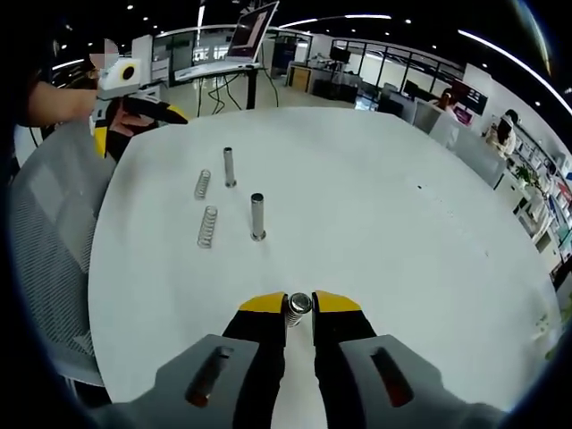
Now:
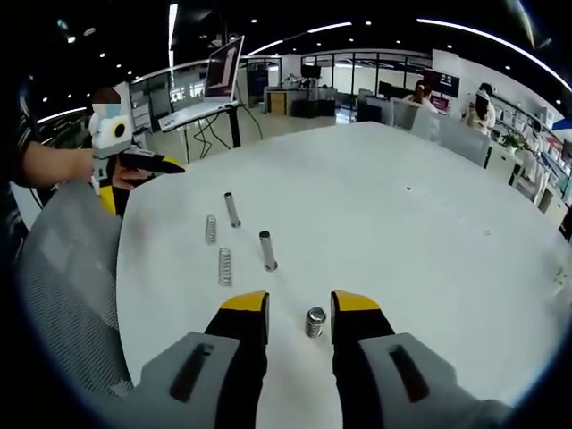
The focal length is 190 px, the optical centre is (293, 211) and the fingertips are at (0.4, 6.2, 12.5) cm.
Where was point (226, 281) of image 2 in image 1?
[206, 242]
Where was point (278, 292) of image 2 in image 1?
[261, 265]
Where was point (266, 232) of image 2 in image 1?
[260, 195]
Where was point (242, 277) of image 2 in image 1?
[224, 241]
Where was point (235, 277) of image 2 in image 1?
[216, 240]
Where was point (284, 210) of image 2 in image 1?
[285, 177]
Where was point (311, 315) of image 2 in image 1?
[293, 303]
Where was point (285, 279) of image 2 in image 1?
[270, 250]
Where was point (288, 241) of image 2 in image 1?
[280, 210]
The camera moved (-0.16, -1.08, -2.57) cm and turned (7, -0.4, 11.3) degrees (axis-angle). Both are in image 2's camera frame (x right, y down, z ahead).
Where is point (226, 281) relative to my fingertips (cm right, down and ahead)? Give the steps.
In image 1: (206, 242)
Lens distortion: small
With the camera's turn undone = (206, 242) rotated by (-7, 0.4, -11.3) degrees = (215, 283)
Shift in x = 215 - 226 = -11 px
Pixels from centre = 215 - 293 = -78 px
Depth = (focal length * move right - pixels from centre * move ahead) / shift = (190 * (-0.16) - (-78) * (-2.57)) / (-11) = (-30.4 - 200.46) / (-11) = -230.86 / (-11) = 21.0 cm
Right of the camera ~ -8.1 cm
Down from the camera ~ 8.5 cm
From the fingertips = (right, down, depth) - fingertips = (-8.1, 8.5, 21.0) - (0.4, 6.2, 12.5) = (-8.5, 2.3, 8.5) cm
Between the fingers? no
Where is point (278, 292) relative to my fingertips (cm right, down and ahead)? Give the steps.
In image 1: (261, 265)
Lens distortion: small
With the camera's turn undone = (261, 265) rotated by (-7, 0.4, -11.3) degrees = (275, 296)
Shift in y = 296 - 292 = 4 px, too small to triangulate
Depth ~ 20.2 cm
Right of the camera ~ -1.7 cm
Down from the camera ~ 9.2 cm
From the fingertips = (right, down, depth) - fingertips = (-1.7, 9.2, 20.2) - (0.4, 6.2, 12.5) = (-2.1, 3.0, 7.7) cm
Between the fingers? no
